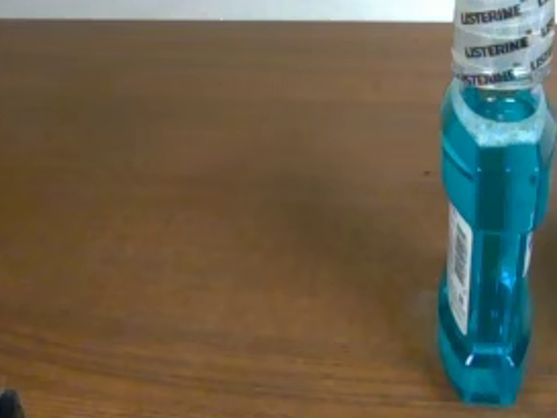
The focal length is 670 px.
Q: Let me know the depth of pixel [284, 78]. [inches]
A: 21.1 inches
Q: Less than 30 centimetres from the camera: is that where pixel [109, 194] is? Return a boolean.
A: false
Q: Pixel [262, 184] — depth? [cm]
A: 42.4 centimetres
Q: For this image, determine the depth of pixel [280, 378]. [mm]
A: 304 millimetres
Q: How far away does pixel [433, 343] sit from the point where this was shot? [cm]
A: 30.6 centimetres
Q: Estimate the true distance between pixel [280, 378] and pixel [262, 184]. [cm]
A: 15.2 centimetres
